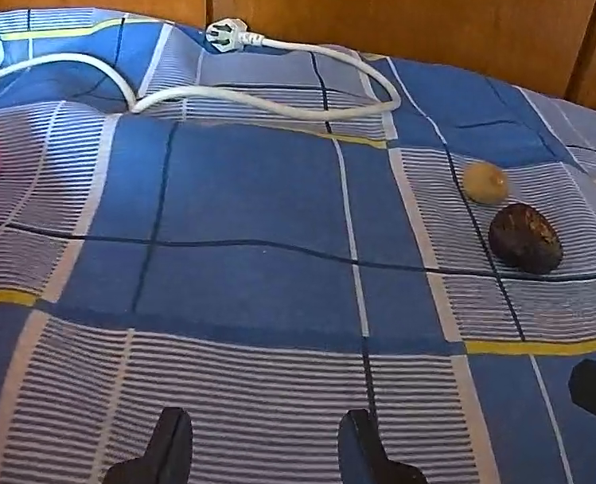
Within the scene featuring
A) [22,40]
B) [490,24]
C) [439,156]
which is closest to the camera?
[439,156]

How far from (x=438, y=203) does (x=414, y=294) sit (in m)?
0.078

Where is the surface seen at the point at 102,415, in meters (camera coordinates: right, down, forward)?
(-0.066, 0.058, 0.148)

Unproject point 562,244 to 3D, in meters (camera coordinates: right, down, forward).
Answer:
(0.157, -0.002, 0.260)

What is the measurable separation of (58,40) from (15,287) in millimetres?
290

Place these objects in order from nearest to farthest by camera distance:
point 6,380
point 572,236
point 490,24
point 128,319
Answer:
point 6,380 < point 128,319 < point 572,236 < point 490,24

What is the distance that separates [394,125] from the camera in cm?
31.5

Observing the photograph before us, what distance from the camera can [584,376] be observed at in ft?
0.522

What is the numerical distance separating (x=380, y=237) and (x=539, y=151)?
0.173 metres

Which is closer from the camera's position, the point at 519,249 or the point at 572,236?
the point at 519,249

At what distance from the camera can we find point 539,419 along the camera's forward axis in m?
0.171

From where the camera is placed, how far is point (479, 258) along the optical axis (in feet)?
0.794

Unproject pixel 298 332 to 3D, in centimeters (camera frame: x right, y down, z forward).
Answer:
(0.0, 3.6, 19.1)

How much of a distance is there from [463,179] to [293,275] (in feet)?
0.432

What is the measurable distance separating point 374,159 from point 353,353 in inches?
5.53

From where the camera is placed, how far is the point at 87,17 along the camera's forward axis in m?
0.374

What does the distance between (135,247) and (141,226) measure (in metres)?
0.014

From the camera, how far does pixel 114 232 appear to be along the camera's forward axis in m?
0.218

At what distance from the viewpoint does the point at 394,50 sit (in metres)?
0.436

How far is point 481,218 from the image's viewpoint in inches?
10.54

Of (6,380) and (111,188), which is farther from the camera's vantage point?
(111,188)

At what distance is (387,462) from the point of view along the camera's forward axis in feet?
0.295

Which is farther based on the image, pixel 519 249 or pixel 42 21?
pixel 42 21
